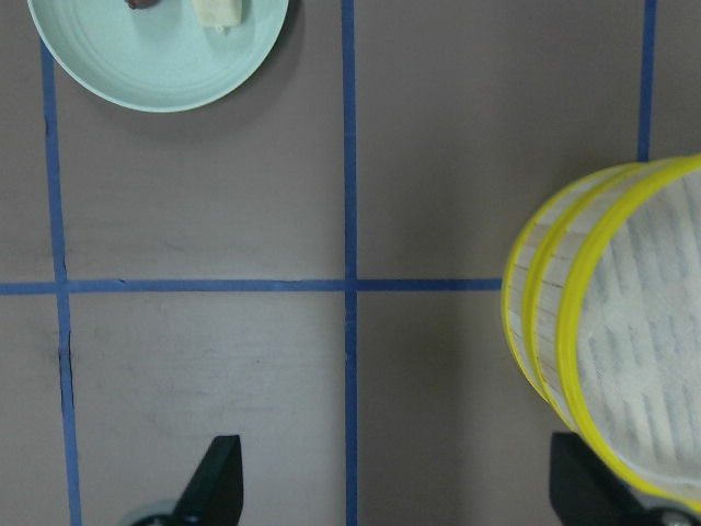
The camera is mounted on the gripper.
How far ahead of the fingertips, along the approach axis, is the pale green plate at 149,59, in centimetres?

about 26.3 centimetres

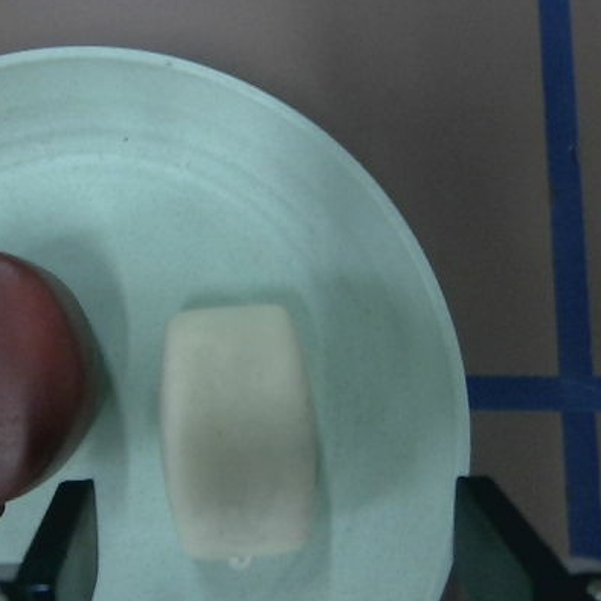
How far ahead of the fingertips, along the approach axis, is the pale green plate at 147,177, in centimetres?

about 5.6 centimetres

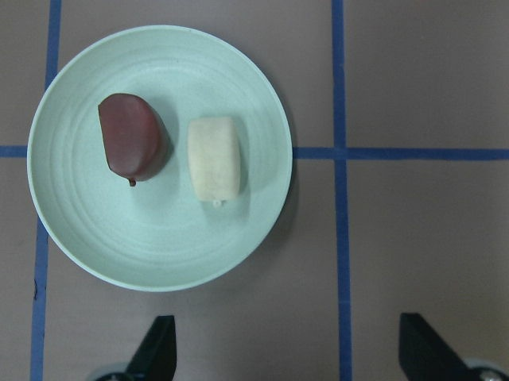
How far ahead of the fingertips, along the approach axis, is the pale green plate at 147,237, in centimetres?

about 13.2 centimetres

